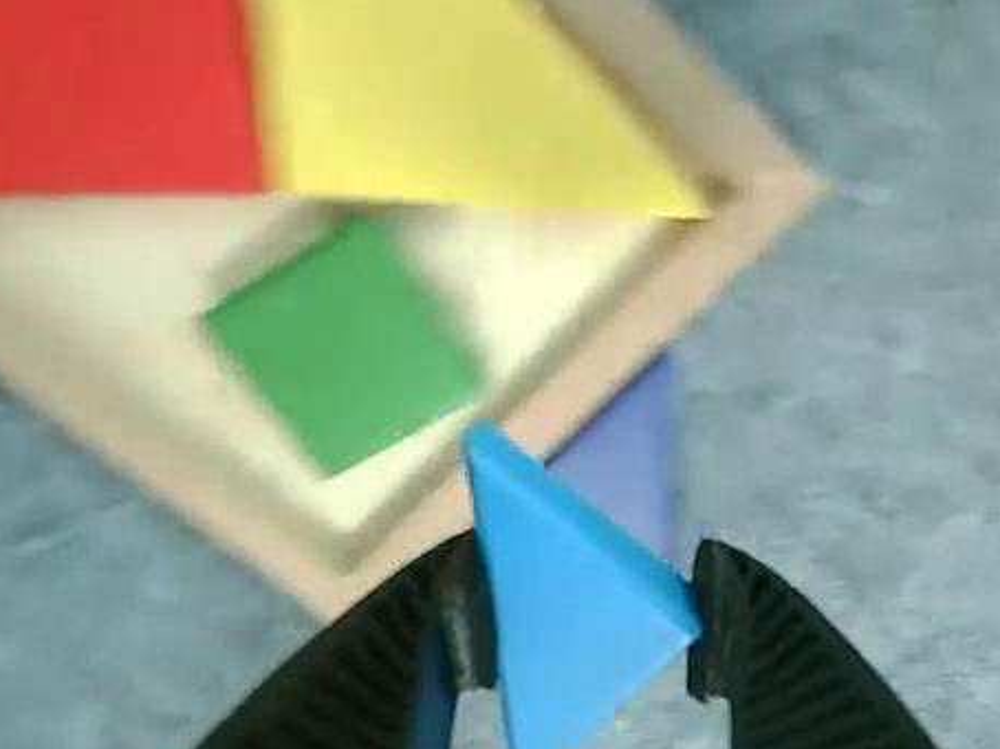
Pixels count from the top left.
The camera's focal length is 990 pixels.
Operator: Does the green square measure less than 6.8 centimeters from side to side?
Robot: Yes.
Operator: So how far away from us is the blue triangle in this picture? A rough figure will do.
Robot: 11 centimeters or so.
Operator: How much is the distance from the blue triangle at x=560, y=569 to the tray at x=745, y=230? A rough figure will do.
Robot: Straight line: 7 centimeters.
